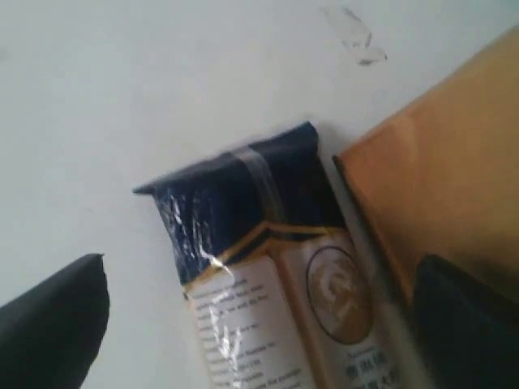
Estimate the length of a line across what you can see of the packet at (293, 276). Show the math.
Physical size ≈ 7.9 cm
Endpoints: (193, 313), (355, 254)
Size in the image = √((355 - 193)² + (313 - 254)²) = 172 px
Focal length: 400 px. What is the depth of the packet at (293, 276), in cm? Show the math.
Depth = focal length × physical size / size in the image = 400 × 7.9 / 172 = 18.4 cm
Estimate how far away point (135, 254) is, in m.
0.209
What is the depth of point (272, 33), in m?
0.262
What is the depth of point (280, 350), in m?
0.161
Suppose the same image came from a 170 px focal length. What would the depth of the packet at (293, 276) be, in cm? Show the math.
Depth = focal length × physical size / size in the image = 170 × 7.9 / 172 = 7.8 cm
